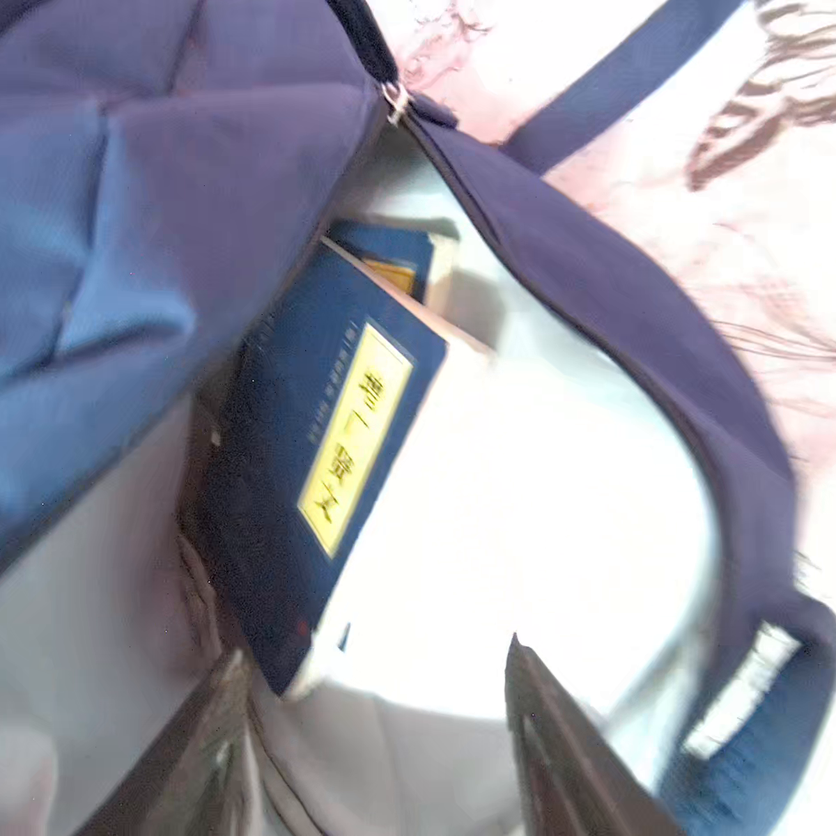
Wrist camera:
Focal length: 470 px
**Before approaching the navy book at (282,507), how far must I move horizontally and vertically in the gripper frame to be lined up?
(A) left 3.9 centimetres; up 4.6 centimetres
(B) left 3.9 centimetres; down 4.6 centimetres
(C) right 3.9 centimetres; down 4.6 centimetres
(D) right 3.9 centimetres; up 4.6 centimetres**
(B) left 3.9 centimetres; down 4.6 centimetres

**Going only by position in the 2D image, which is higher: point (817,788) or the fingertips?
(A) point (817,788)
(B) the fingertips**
(B) the fingertips

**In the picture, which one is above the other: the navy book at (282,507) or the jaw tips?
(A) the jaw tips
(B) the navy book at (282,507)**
(B) the navy book at (282,507)

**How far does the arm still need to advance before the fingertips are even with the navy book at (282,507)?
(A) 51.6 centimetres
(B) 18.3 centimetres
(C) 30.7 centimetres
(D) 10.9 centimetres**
(D) 10.9 centimetres

